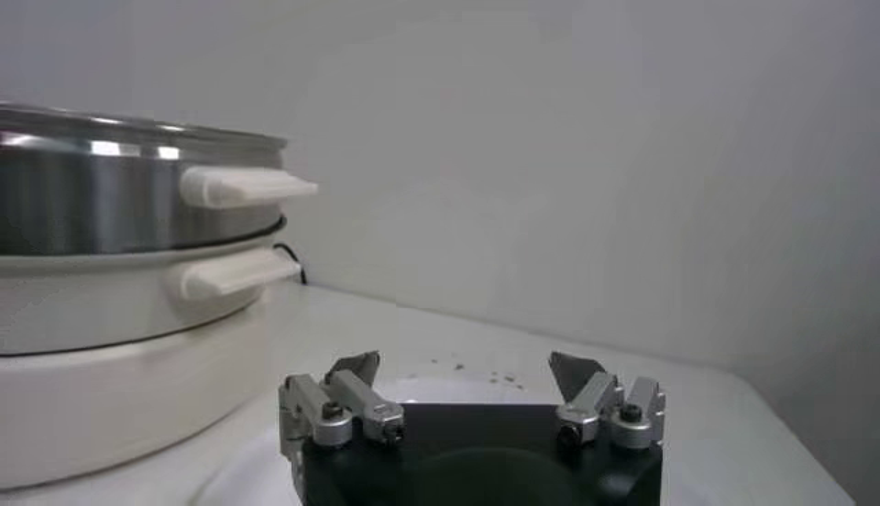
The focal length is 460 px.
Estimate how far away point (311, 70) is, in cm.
64.7
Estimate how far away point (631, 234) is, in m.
0.568
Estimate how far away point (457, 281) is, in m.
0.641
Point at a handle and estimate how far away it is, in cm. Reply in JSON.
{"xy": [215, 187], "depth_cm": 27.3}
